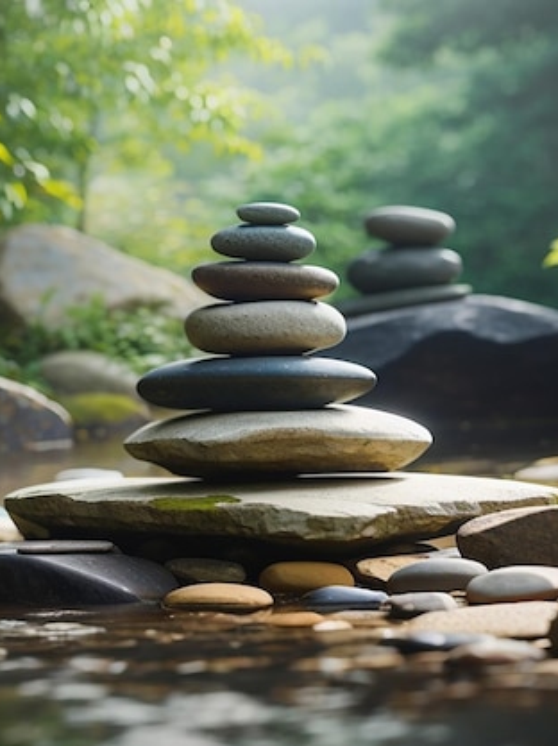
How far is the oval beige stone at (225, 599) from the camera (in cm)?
343.0
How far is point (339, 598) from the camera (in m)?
3.398
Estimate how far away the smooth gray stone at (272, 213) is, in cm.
453.9
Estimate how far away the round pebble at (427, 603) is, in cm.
317.6
